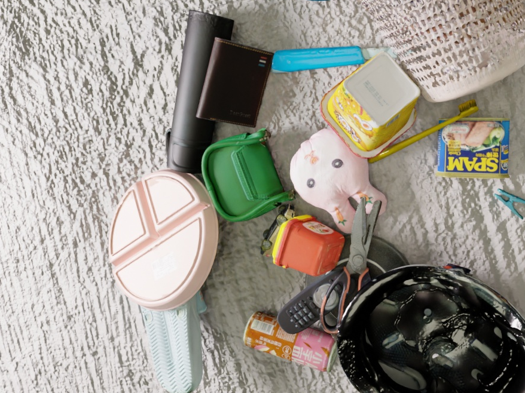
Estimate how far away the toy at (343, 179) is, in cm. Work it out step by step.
Edge pixels: (301, 143), (382, 214)
Physical size ≈ 16.2 cm
Size in the image = √((382 − 301)² + (214 − 143)²) = 108 px
Focal length ≈ 550 px
Depth = focal length × physical size / size in the image = 550 × 16.2 / 108 = 82.5 cm
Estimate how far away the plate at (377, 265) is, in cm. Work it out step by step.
Edge pixels: (306, 285), (393, 244)
Physical size ≈ 15.0 cm
Size in the image = √((393 − 306)² + (285 − 244)²) = 96 px
Depth = focal length × physical size / size in the image = 550 × 15.0 / 96 = 85.9 cm
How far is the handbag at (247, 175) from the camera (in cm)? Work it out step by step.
Edge pixels: (228, 137), (260, 216)
Physical size ≈ 13.1 cm
Size in the image = √((260 − 228)² + (216 − 137)²) = 85 px
Depth = focal length × physical size / size in the image = 550 × 13.1 / 85 = 84.8 cm
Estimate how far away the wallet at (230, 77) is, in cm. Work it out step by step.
Edge pixels: (244, 45), (225, 122)
Physical size ≈ 12.0 cm
Size in the image = √((244 − 225)² + (122 − 45)²) = 79 px
Depth = focal length × physical size / size in the image = 550 × 12.0 / 79 = 83.5 cm
